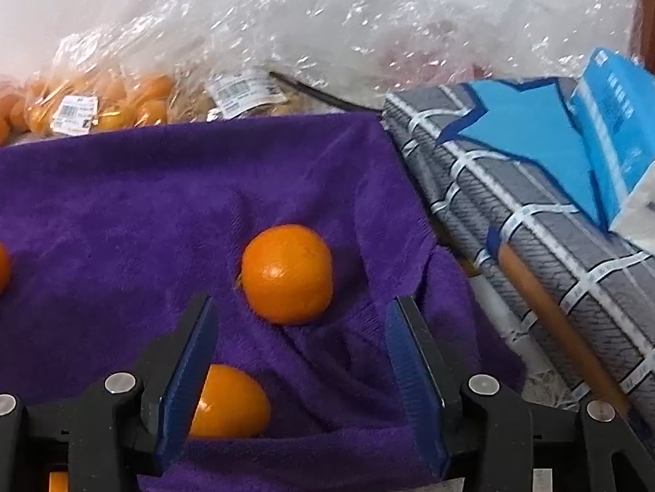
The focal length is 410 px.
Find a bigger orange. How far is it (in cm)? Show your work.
Pixel: (288, 273)
Endpoints: (286, 225), (286, 325)
Apparent span = 325 − 225 = 100 px
Actual span ≈ 4.1 cm
Distance from the camera = focal length × actual span / apparent span = 410 × 4.1 / 100 = 16.8 cm
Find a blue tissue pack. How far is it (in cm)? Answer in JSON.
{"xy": [649, 159], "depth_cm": 14.7}
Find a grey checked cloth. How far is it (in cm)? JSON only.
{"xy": [629, 280], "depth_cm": 13.7}
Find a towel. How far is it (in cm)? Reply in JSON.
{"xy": [134, 206], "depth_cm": 25.2}
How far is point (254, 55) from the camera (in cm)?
32.7
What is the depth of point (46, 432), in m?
0.060
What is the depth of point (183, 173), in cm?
27.0
